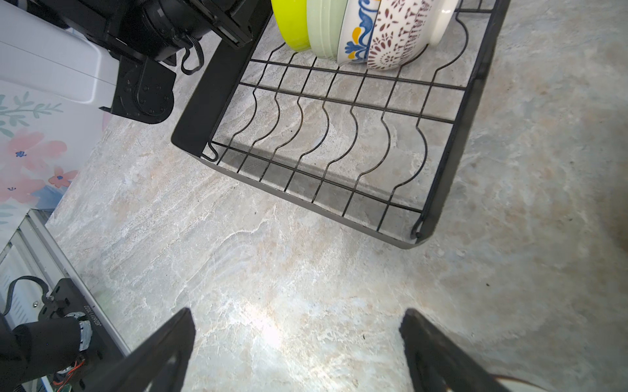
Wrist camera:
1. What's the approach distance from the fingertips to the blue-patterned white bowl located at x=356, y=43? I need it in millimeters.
In the gripper's forward direction, the gap from the tips to the blue-patterned white bowl located at x=356, y=43 measures 187mm.
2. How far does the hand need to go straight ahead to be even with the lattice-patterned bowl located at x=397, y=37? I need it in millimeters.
Along the tool axis, the lattice-patterned bowl located at x=397, y=37 sits beyond the tool tip by 179mm.
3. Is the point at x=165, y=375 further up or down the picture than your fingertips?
The point at x=165, y=375 is further down in the picture.
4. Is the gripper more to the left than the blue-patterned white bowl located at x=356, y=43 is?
Yes
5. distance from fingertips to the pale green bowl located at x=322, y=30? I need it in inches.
The gap between the jaw tips and the pale green bowl located at x=322, y=30 is about 9.1in.
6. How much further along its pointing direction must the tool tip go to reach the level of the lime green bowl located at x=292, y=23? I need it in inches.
The fingertips would draw even with the lime green bowl located at x=292, y=23 after a forward move of 8.2in.
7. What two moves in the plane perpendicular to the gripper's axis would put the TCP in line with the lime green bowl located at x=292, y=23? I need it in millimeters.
The alignment correction needed for the lime green bowl located at x=292, y=23 in the gripper's own frame is 9mm to the left and 134mm up.
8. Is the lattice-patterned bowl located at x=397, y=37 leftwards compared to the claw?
No
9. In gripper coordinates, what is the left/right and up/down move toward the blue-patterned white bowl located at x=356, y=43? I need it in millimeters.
The in-plane displacement from the gripper axis to the blue-patterned white bowl located at x=356, y=43 amounts to 52mm to the right and 116mm up.
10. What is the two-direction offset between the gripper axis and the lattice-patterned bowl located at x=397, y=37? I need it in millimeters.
The in-plane displacement from the gripper axis to the lattice-patterned bowl located at x=397, y=37 amounts to 87mm to the right and 120mm up.
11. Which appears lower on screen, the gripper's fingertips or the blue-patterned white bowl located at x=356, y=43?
In the picture, the gripper's fingertips appear lower than the blue-patterned white bowl located at x=356, y=43.
